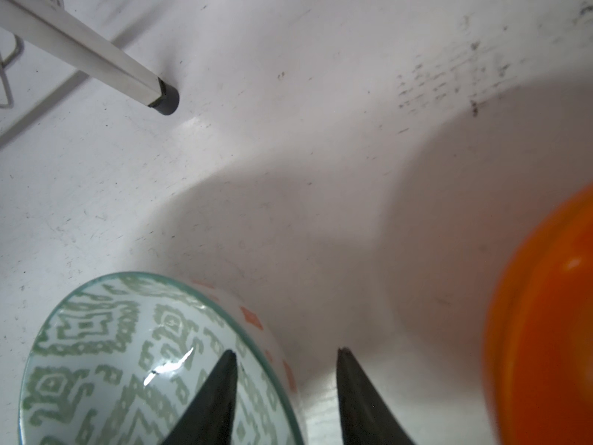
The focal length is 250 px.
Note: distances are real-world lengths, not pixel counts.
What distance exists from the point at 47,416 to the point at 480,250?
0.188m

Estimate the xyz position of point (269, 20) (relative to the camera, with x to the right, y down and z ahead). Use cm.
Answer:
(-1.4, -9.8, 12.7)

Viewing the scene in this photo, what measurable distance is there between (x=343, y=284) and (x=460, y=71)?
0.328ft

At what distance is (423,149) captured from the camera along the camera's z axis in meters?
0.110

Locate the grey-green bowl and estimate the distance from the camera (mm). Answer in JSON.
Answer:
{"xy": [116, 347], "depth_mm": 113}

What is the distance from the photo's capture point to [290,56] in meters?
0.124

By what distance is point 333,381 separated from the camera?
0.399 feet

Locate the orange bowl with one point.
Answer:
[567, 308]

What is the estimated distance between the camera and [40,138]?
16.9 centimetres

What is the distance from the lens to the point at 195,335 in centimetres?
12.6

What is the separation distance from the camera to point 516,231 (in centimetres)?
10.3

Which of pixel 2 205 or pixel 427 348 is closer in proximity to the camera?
pixel 427 348

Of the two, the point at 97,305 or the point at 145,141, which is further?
the point at 145,141

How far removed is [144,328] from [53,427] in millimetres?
45

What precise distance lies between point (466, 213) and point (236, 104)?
0.120 metres

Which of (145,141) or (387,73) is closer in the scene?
(387,73)

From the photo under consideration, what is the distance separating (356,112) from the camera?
0.384ft

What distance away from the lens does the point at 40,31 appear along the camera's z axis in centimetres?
8.4

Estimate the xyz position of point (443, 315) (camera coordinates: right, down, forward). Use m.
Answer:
(0.062, 0.037, 0.110)
